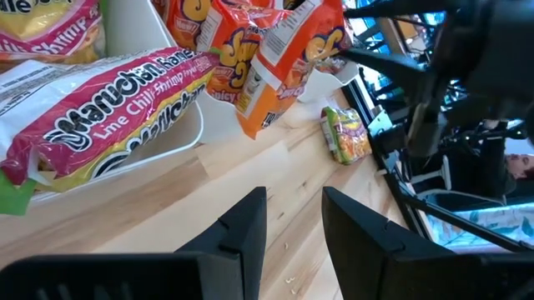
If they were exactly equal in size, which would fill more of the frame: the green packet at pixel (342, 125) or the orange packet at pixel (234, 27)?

The orange packet.

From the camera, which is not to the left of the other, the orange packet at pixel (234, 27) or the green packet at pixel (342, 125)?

The green packet.

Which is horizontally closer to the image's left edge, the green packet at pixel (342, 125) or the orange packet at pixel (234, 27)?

The orange packet.

